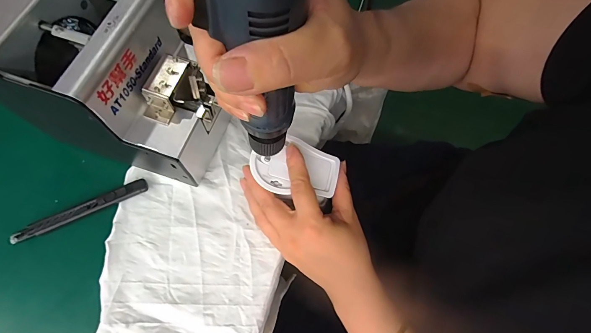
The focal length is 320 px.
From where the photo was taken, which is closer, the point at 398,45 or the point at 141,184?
the point at 398,45

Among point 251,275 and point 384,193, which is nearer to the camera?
point 251,275

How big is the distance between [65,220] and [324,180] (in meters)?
0.274

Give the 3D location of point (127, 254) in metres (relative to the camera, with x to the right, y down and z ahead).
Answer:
(-0.171, 0.090, 0.323)

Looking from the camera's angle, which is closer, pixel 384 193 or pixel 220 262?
pixel 220 262

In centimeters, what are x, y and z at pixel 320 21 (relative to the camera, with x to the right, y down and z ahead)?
(1.2, -6.8, 14.8)

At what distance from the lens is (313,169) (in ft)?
1.054

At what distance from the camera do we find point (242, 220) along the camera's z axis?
34.4 centimetres

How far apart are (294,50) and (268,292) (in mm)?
256

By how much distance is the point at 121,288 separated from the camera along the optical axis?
31.2 centimetres

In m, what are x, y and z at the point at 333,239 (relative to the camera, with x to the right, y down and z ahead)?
(0.035, 0.066, 0.285)

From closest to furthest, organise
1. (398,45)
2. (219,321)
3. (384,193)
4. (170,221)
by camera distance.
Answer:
(398,45)
(219,321)
(170,221)
(384,193)

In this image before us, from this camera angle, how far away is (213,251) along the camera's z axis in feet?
1.089

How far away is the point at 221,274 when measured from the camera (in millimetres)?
324

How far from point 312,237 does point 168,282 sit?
0.155 metres

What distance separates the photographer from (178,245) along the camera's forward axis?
1.092 feet

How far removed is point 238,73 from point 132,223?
268 millimetres

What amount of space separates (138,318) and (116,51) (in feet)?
0.796

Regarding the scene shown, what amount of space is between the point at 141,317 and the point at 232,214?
0.129 meters

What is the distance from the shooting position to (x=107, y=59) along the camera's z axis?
0.246m

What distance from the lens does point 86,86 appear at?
23.5 centimetres

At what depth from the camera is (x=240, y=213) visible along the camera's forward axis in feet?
1.137

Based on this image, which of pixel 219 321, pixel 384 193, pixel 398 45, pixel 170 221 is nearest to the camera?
pixel 398 45
